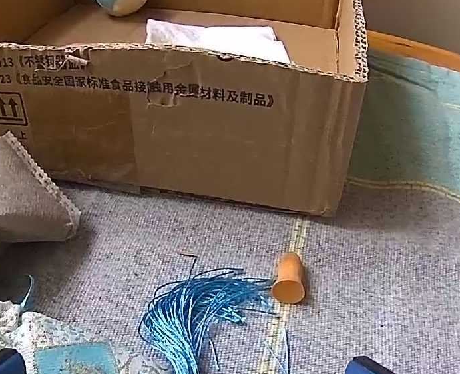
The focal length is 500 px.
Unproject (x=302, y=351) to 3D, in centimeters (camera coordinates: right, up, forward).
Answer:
(2.9, -6.4, 18.7)

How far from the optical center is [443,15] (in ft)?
3.675

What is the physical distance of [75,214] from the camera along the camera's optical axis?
0.225 m

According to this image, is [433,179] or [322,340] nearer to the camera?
[322,340]

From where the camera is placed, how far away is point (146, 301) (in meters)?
0.201

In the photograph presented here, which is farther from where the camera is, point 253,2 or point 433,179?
point 253,2

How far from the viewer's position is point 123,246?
22.4cm

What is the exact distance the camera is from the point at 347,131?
20.4cm

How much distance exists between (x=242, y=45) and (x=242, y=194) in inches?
5.29

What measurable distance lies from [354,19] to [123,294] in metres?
0.188

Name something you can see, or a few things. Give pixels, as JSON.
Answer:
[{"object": "folded white cloth", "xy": [217, 41]}]

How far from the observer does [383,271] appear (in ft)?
0.720

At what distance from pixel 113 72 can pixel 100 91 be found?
0.037ft

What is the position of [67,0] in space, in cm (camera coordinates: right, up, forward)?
(-14.4, 17.5, 41.9)

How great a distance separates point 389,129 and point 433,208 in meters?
0.077

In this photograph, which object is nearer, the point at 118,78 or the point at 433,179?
the point at 118,78

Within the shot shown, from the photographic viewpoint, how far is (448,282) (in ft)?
0.704

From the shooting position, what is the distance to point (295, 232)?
0.235 m
